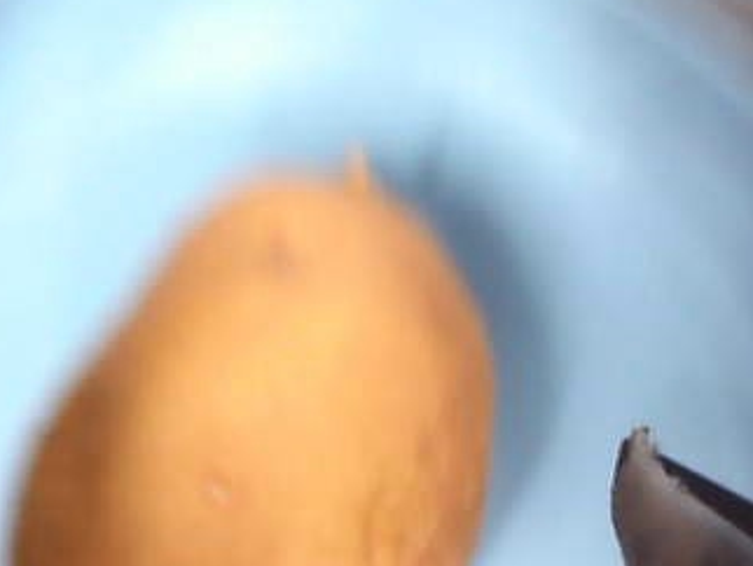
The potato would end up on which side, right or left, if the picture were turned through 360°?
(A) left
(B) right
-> A
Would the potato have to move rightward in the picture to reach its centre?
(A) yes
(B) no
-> A
